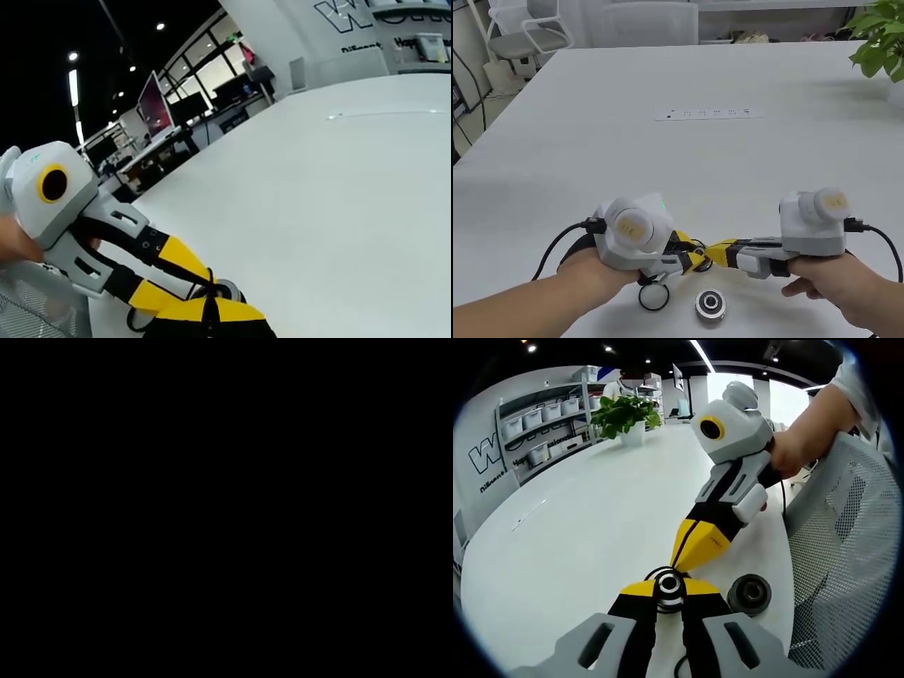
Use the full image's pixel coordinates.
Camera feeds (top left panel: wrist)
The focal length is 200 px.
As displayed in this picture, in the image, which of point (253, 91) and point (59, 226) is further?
point (253, 91)

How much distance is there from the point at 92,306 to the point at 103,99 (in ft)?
14.745

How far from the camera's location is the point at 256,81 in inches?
88.48

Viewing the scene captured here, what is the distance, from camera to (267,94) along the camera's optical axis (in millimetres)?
2325

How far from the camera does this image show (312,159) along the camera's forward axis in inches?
11.25

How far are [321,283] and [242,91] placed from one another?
2.731m

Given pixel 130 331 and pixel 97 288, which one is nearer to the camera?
pixel 97 288

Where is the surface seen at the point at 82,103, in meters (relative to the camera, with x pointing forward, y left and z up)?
(3.126, 2.724, 1.395)

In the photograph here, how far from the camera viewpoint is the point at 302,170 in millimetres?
273

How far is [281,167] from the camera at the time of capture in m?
0.308

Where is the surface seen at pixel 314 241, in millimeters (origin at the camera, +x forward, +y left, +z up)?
(154, -77, -59)

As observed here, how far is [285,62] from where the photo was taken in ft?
6.636

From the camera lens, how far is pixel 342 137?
305 mm

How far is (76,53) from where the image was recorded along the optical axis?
72.48 inches

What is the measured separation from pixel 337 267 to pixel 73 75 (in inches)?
125.38

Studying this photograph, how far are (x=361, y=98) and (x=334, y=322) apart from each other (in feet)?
1.884

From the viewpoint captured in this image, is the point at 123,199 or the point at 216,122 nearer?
the point at 216,122
